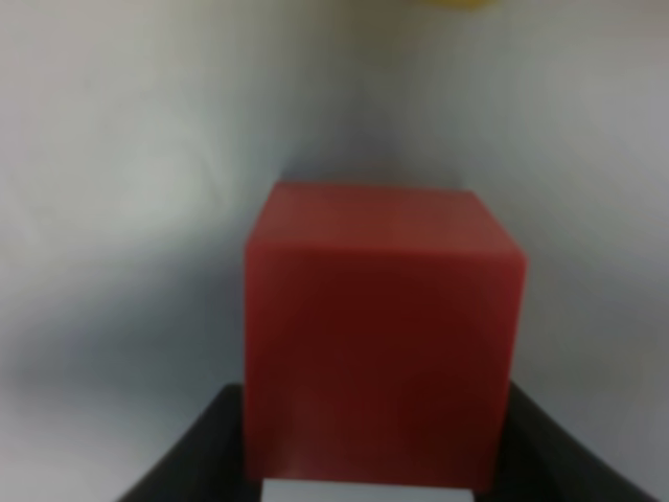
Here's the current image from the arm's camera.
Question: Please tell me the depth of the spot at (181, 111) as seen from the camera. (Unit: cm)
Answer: 12.4 cm

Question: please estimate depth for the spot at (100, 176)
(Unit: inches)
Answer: 4.9 in

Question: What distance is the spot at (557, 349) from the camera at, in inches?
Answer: 5.5 in

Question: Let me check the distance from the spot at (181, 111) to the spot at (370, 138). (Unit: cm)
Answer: 3.7 cm

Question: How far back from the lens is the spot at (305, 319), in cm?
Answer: 9.7 cm

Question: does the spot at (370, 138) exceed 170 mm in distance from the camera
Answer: no

